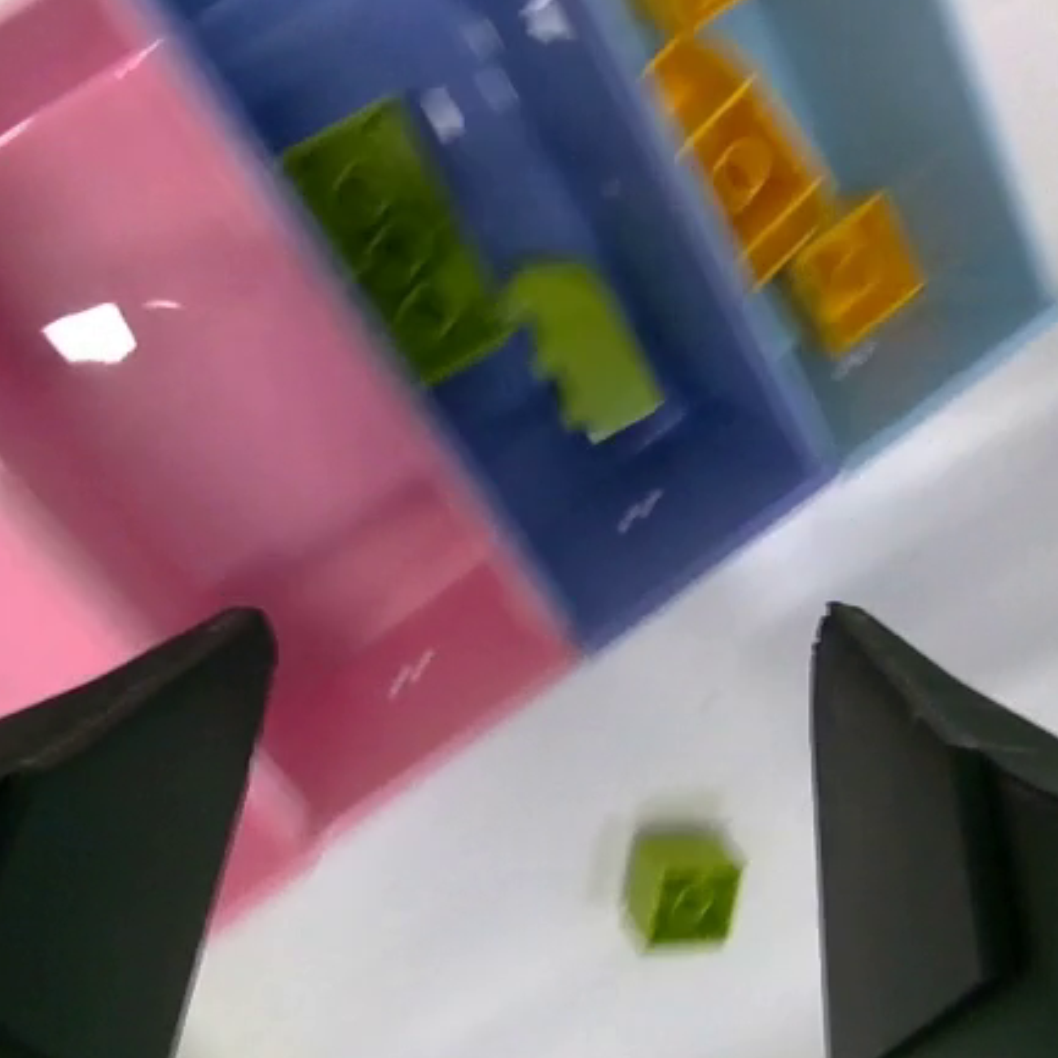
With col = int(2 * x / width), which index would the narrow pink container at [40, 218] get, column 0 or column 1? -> Column 0
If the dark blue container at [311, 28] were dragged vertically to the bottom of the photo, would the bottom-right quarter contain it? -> No
